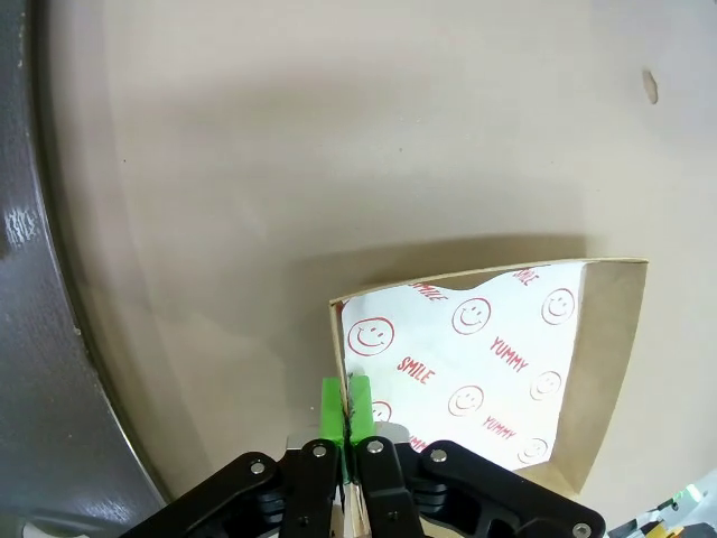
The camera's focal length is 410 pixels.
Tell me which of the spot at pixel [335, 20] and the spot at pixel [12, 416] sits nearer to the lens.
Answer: the spot at pixel [335, 20]
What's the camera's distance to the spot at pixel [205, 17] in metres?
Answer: 0.122m
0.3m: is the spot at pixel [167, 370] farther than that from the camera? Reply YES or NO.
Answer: NO
